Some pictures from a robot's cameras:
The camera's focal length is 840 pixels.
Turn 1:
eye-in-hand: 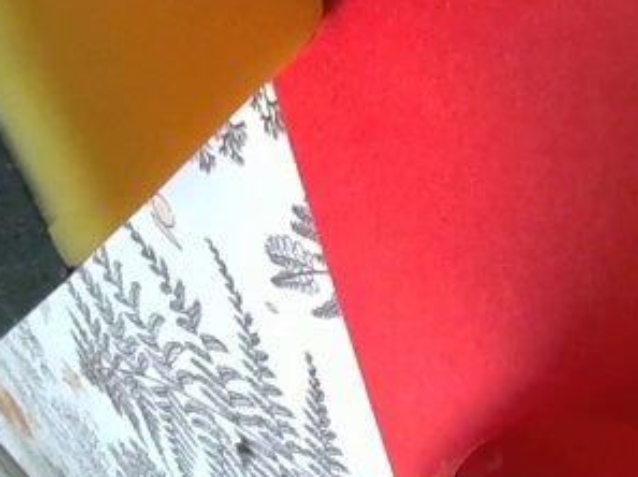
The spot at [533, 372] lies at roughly 4 inches from the camera.
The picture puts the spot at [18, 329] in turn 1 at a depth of 13 inches.
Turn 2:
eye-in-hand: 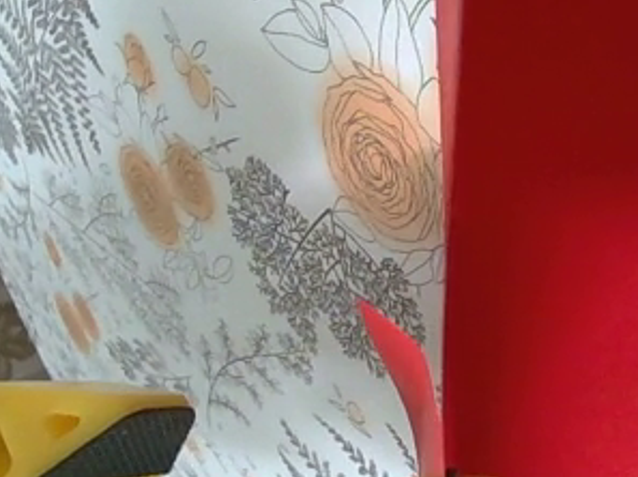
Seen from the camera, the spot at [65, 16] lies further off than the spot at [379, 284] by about 4 inches.
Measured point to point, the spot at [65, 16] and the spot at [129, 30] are 2 inches apart.
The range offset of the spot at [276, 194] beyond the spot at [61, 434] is 3 inches.
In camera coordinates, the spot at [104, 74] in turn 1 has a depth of 3 inches.
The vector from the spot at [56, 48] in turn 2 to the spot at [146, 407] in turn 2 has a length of 9 inches.
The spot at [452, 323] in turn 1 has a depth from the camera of 4 inches.
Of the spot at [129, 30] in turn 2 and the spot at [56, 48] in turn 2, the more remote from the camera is the spot at [56, 48] in turn 2.
